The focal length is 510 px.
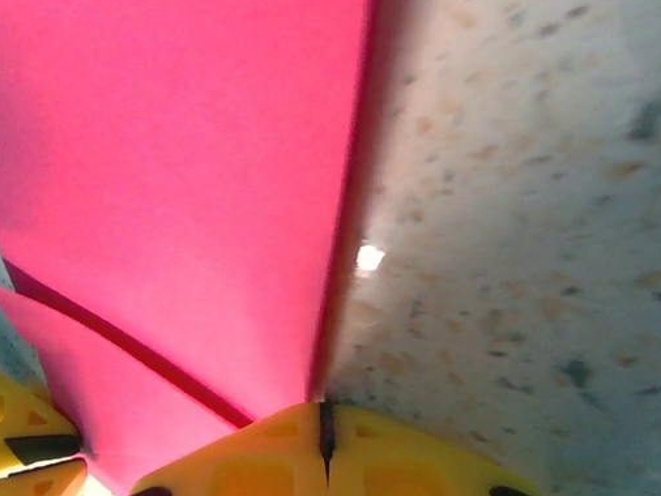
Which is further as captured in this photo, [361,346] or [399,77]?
[361,346]

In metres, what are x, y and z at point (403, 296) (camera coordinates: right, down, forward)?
(0.010, 0.007, 0.074)

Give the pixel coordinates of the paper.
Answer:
(163, 119)

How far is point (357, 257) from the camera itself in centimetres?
7.6

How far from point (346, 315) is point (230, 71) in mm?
41

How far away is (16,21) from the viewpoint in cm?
9.7

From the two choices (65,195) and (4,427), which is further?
(4,427)

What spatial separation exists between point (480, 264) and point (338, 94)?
0.028 m

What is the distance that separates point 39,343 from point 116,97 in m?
0.101

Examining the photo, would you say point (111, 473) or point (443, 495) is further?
point (111, 473)

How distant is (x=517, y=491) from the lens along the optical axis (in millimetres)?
63

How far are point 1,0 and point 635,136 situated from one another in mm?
110

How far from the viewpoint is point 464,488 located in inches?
2.50

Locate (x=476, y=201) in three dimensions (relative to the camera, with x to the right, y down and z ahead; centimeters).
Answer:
(1.8, -0.6, 6.2)

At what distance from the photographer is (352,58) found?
6.3 cm

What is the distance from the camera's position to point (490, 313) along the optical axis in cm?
6.8

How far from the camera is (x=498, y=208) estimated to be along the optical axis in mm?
61

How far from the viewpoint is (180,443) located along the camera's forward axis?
0.132 m
